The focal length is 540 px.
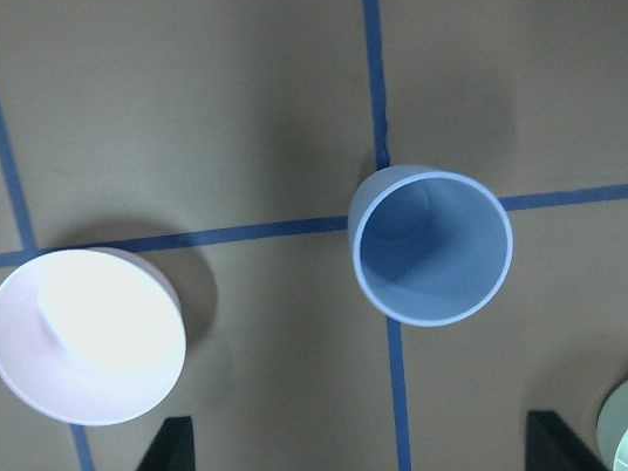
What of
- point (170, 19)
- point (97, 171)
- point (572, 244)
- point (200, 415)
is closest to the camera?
point (170, 19)

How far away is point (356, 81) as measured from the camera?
1.188 ft

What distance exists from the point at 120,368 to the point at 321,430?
6.45 inches

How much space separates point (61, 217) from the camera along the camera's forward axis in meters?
0.382

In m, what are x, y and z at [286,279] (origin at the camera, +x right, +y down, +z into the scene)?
(-0.020, 0.032, 0.398)

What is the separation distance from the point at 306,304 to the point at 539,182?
19.0 centimetres

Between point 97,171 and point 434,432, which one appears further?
point 434,432

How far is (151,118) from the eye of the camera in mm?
365

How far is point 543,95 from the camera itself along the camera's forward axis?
368mm

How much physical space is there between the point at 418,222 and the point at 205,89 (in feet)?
0.561

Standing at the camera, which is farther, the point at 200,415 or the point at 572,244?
the point at 200,415

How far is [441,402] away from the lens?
0.433 meters

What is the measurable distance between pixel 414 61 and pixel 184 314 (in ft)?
0.793

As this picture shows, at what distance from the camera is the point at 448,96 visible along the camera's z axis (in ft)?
1.203

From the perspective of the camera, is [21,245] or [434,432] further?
[434,432]

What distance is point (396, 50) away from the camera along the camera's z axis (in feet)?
1.173

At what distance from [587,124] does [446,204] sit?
0.122 meters

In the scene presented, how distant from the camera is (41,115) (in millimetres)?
362

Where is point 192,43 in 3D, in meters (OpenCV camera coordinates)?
(-0.079, -0.125, 0.353)

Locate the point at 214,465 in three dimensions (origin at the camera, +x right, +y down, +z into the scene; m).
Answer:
(-0.080, 0.187, 0.443)

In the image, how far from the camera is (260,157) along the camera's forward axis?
1.226ft

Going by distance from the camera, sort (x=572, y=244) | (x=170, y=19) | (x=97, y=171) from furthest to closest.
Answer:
(x=572, y=244) > (x=97, y=171) > (x=170, y=19)

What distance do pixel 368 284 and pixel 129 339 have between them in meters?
0.218
